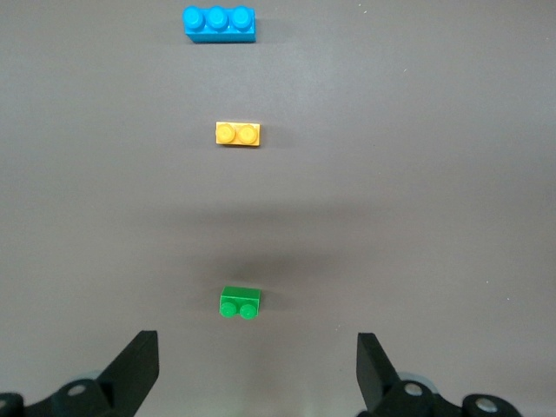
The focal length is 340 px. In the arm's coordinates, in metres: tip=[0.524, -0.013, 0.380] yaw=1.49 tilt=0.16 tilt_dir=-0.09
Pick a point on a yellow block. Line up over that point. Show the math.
Yellow block: pixel (230, 132)
Spot straight below the gripper: (274, 191)
Error right in the image ≈ -0.059 m
Error up in the image ≈ 0.094 m
Image right, in the arm's axes = (cos(yaw), sin(yaw)) = (cos(1.49), sin(1.49)) = (0.081, 0.997)
Image up, in the arm's axes = (-sin(yaw), cos(yaw)) = (-0.997, 0.081)
Move = error right × image right + error up × image up = -0.059 × (0.081, 0.997) + 0.094 × (-0.997, 0.081) = (-0.098, -0.051) m
Target = tip + move = (0.524, -0.013) + (-0.098, -0.051) = (0.426, -0.064) m
Distance to move = √((-0.098)² + (-0.051)²) = 0.110 m
Lined up before the move (within 0.02 m)? 0.110 ≥ 0.02, so no
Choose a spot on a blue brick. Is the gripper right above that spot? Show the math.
Blue brick: pixel (217, 25)
Spot straight below the gripper: (274, 191)
Error right in the image ≈ -0.068 m
Error up in the image ≈ 0.232 m
Image right, in the arm's axes = (cos(yaw), sin(yaw)) = (cos(1.49), sin(1.49)) = (0.081, 0.997)
Image up, in the arm's axes = (-sin(yaw), cos(yaw)) = (-0.997, 0.081)
Move = error right × image right + error up × image up = -0.068 × (0.081, 0.997) + 0.232 × (-0.997, 0.081) = (-0.237, -0.049) m
Target = tip + move = (0.524, -0.013) + (-0.237, -0.049) = (0.287, -0.062) m
Distance to move = √((-0.237)² + (-0.049)²) = 0.242 m
Lined up (within 0.02 m)? 0.242 ≥ 0.02, so no
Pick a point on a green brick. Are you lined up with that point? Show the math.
Green brick: pixel (241, 301)
Spot straight below the gripper: (274, 191)
Error right in the image ≈ -0.055 m
Error up in the image ≈ -0.171 m
Image right, in the arm's axes = (cos(yaw), sin(yaw)) = (cos(1.49), sin(1.49)) = (0.081, 0.997)
Image up, in the arm's axes = (-sin(yaw), cos(yaw)) = (-0.997, 0.081)
Move = error right × image right + error up × image up = -0.055 × (0.081, 0.997) + (-0.171) × (-0.997, 0.081) = (0.166, -0.069) m
Target = tip + move = (0.524, -0.013) + (0.166, -0.069) = (0.690, -0.082) m
Distance to move = √(0.166² + (-0.069)²) = 0.180 m
Lined up (within 0.02 m)? 0.180 ≥ 0.02, so no
